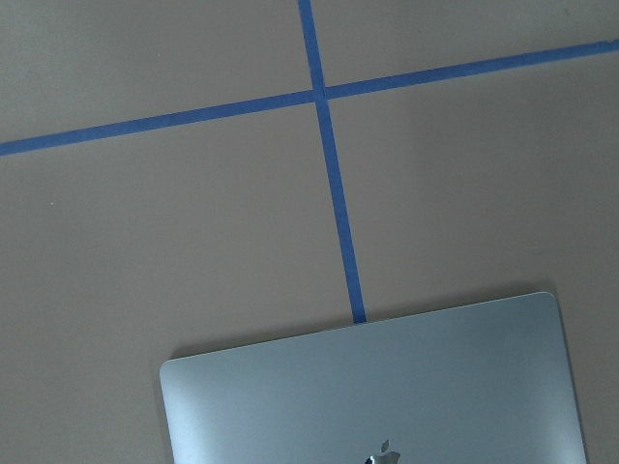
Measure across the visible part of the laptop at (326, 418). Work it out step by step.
Physical size ≈ 30.1 cm
Edges: (172, 446), (571, 376)
Size in pixels = √((571 − 172)² + (446 − 376)²) = 405 px
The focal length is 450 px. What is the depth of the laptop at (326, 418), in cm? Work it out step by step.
Depth = focal length × physical size / size in pixels = 450 × 30.1 / 405 = 33.4 cm
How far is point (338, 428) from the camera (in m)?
0.333
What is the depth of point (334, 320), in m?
0.344
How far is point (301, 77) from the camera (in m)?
0.348
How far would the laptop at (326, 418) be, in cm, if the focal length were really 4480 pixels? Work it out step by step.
Depth = focal length × physical size / size in pixels = 4480 × 30.1 / 405 = 333.0 cm
